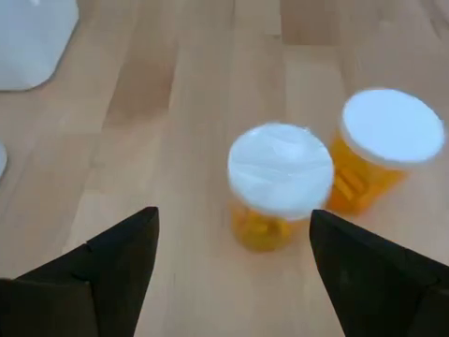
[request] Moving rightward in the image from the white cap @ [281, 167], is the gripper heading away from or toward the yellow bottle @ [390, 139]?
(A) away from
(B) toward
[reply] B
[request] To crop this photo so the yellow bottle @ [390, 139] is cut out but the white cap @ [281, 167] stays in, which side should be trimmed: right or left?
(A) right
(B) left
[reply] A
